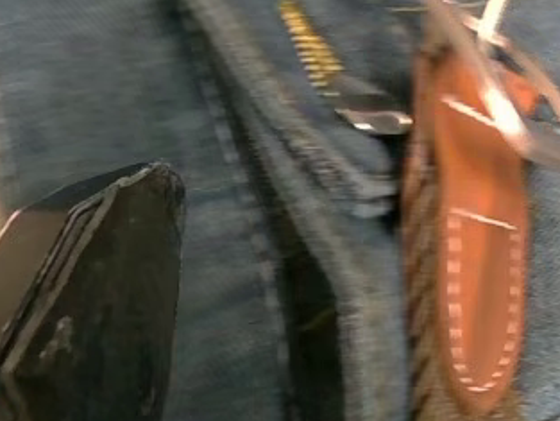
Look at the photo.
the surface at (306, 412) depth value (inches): 4.6
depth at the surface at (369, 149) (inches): 4.7
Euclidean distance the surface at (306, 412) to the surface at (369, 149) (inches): 1.7
